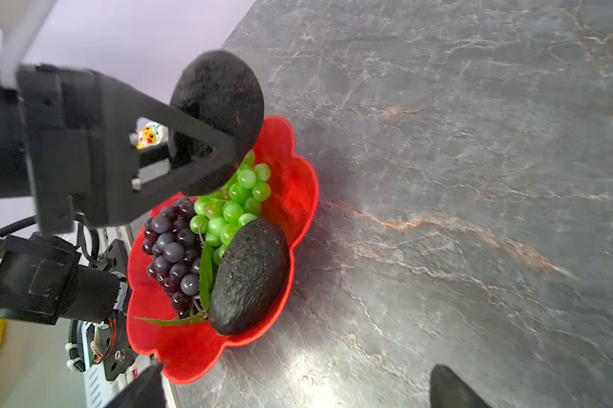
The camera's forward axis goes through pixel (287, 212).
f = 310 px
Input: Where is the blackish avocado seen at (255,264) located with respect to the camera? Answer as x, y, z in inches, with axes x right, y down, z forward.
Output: -1.2, 1.6, 9.2
